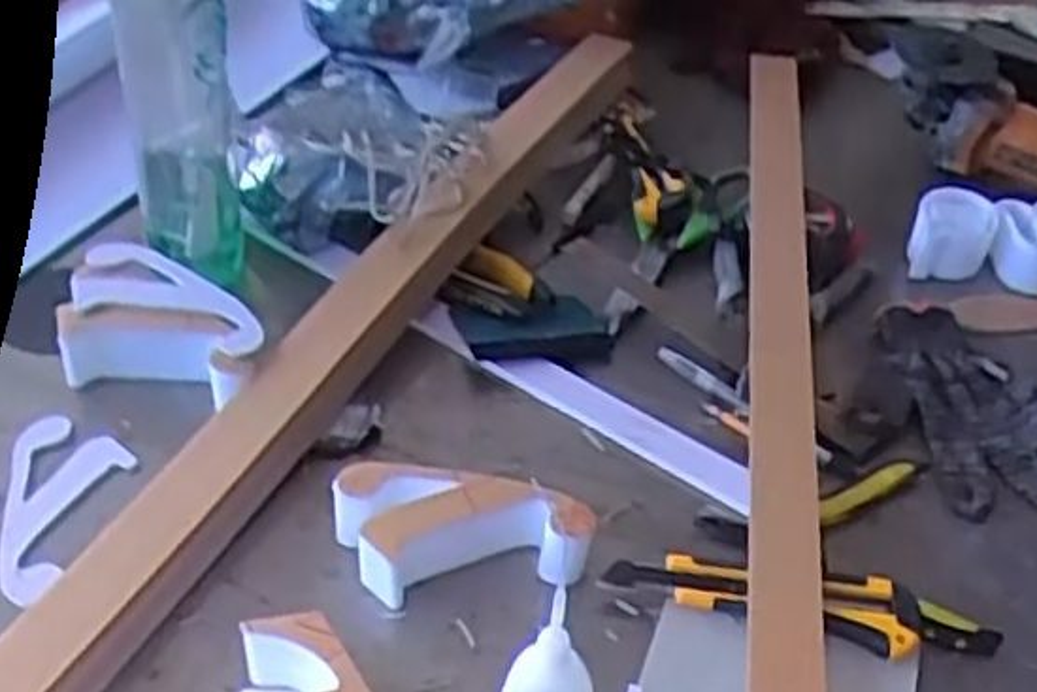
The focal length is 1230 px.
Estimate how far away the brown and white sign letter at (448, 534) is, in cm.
66.5
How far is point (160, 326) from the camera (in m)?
0.723
